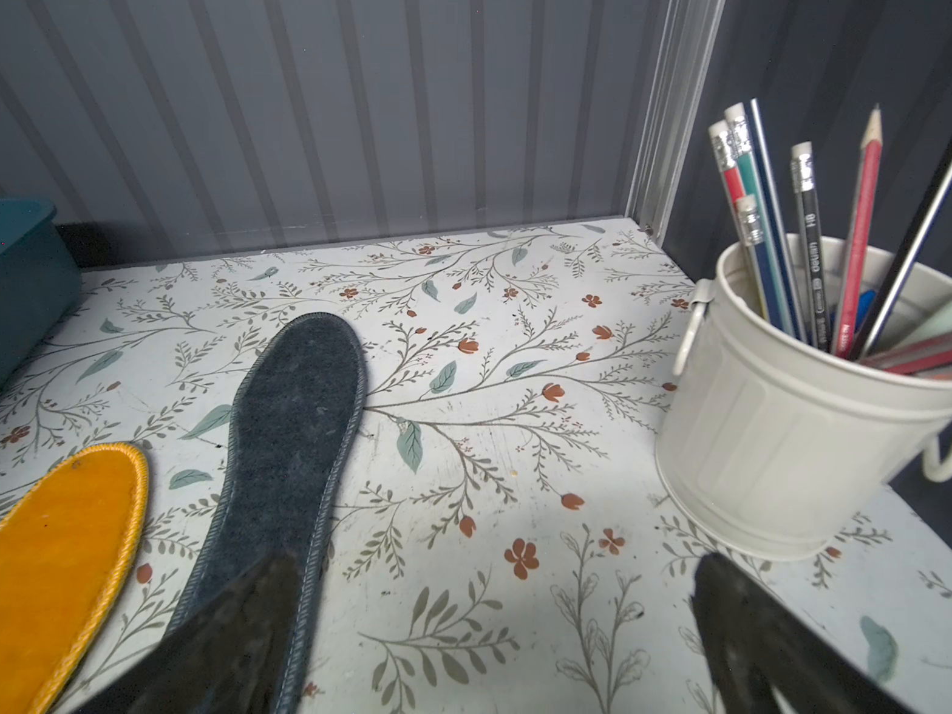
Operator: Suppose a check flags an error unless the grey-blue insole at (293, 439) sits left of the gripper from the camera's view. Would the check pass?
Robot: yes
Operator: Mirror this picture across its vertical midline: is the white pencil bucket at (803, 414) now left or right of centre?
Robot: left
Operator: Would you agree or disagree that, from the camera's view, the grey-blue insole at (293, 439) is not on the gripper's right?
Robot: agree
